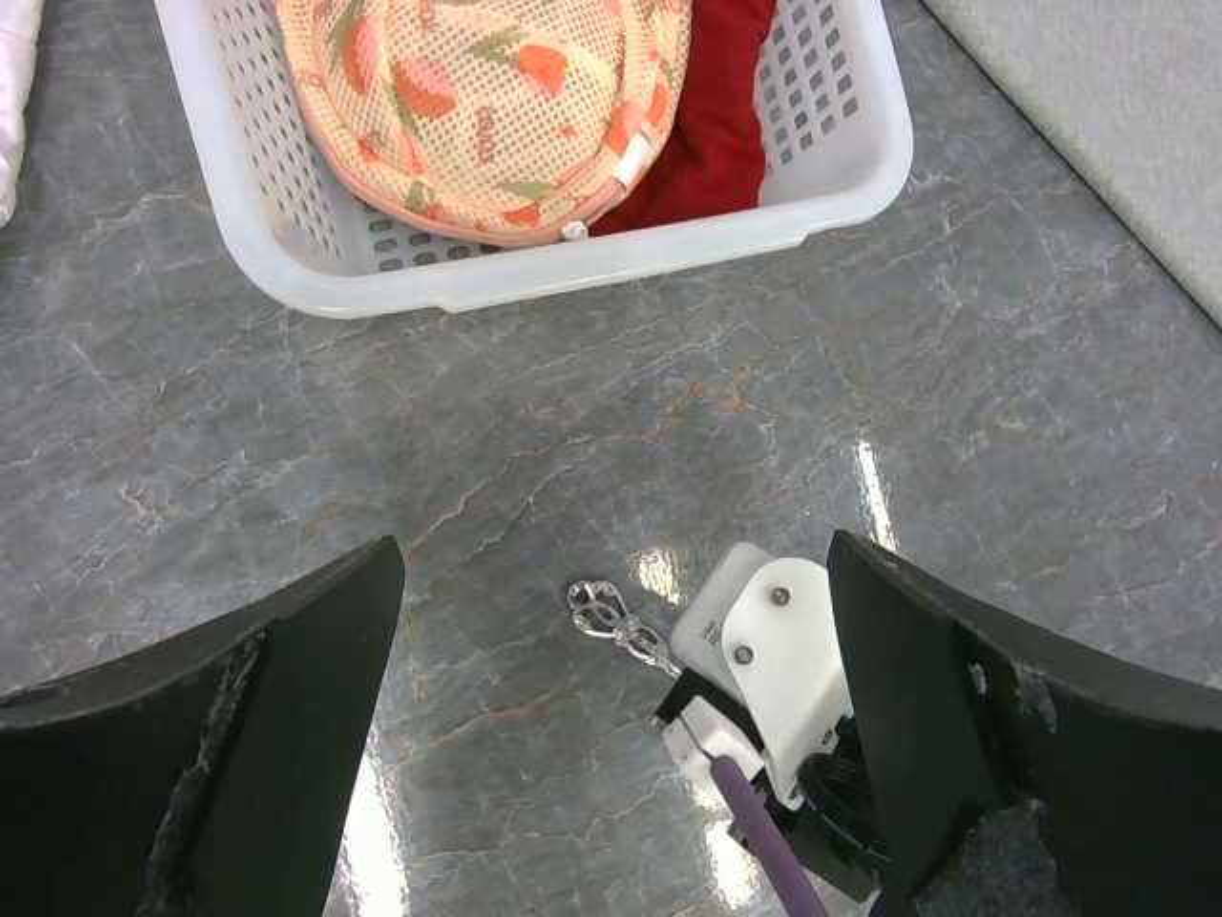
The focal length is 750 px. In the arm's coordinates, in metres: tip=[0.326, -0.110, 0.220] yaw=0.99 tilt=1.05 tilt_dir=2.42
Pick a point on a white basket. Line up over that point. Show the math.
White basket: pixel (846, 182)
Where the gripper would land: (513, 567)
Offset right in the picture ≈ 0.125 m
Offset up in the picture ≈ 0.155 m
Picture right, in the arm's axes = (cos(yaw), sin(yaw)) = (cos(0.99), sin(0.99)) = (0.549, 0.836)
Picture up, in the arm's axes = (-sin(yaw), cos(yaw)) = (-0.836, 0.549)
Move = offset right × picture right + offset up × picture up = 0.125 × (0.549, 0.836) + 0.155 × (-0.836, 0.549) = (-0.061, 0.190) m
Target = tip + move = (0.326, -0.110) + (-0.061, 0.190) = (0.265, 0.080) m
Distance to move = √((-0.061)² + 0.190²) = 0.200 m
Lined up before moving (within 0.02 m)? 0.200 ≥ 0.02, so no
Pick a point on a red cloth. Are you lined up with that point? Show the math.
Red cloth: pixel (707, 172)
Where the gripper would land: (513, 567)
Offset right in the picture ≈ 0.080 m
Offset up in the picture ≈ 0.176 m
Picture right, in the arm's axes = (cos(yaw), sin(yaw)) = (cos(0.99), sin(0.99)) = (0.549, 0.836)
Picture up, in the arm's axes = (-sin(yaw), cos(yaw)) = (-0.836, 0.549)
Move = offset right × picture right + offset up × picture up = 0.080 × (0.549, 0.836) + 0.176 × (-0.836, 0.549) = (-0.103, 0.164) m
Target = tip + move = (0.326, -0.110) + (-0.103, 0.164) = (0.223, 0.054) m
Distance to move = √((-0.103)² + 0.164²) = 0.194 m
Lined up (within 0.02 m)? 0.194 ≥ 0.02, so no
